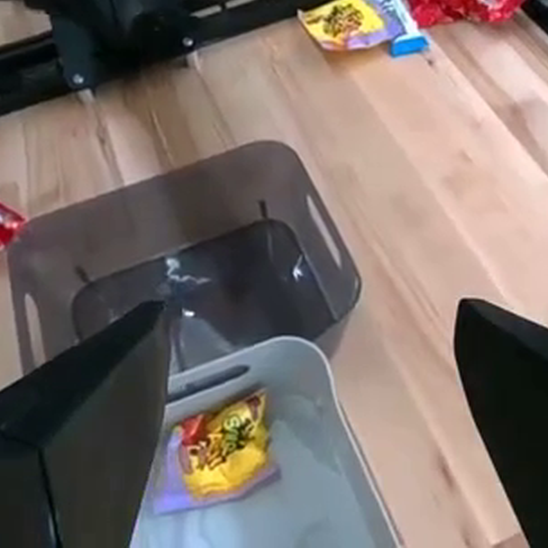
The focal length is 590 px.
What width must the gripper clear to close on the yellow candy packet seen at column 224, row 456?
5.4 centimeters
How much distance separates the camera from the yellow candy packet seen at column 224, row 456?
33.8 centimeters
